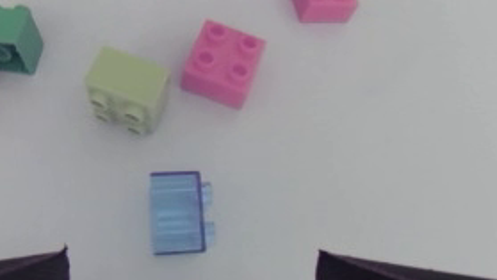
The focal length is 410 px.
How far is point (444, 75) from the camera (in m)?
0.219
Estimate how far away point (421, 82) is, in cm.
21.5
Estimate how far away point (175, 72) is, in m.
0.200
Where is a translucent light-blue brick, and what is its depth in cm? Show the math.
Position in the image: (180, 193)
Edge pixels: (180, 172), (183, 252)
Size in pixels = √((183 − 180)² + (252 − 172)²) = 80 px
Physical size ≈ 3.0 cm
Distance = focal length × physical size / size in pixels = 410 × 3.0 / 80 = 15.4 cm
